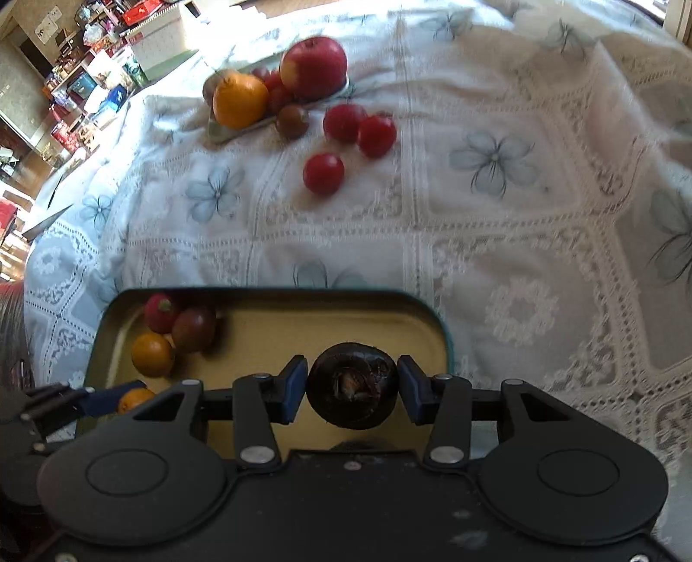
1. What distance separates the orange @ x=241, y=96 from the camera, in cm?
30.1 centimetres.
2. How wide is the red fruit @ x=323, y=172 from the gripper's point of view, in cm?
3.4 centimetres.
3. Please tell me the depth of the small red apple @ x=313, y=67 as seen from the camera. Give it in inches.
10.9 inches.
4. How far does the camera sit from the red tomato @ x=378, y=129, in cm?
24.1 centimetres.
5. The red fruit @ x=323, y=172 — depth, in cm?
24.3 centimetres.
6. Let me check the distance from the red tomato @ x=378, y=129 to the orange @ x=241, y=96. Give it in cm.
17.9 centimetres.
